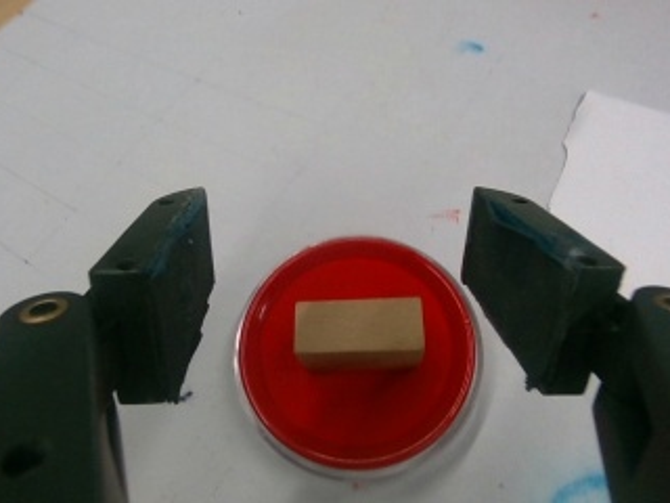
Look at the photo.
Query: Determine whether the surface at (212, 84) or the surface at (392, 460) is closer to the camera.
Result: the surface at (392, 460)
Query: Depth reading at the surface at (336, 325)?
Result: That's 12.6 cm.
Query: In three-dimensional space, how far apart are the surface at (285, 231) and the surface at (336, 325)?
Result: 6.9 cm or so.
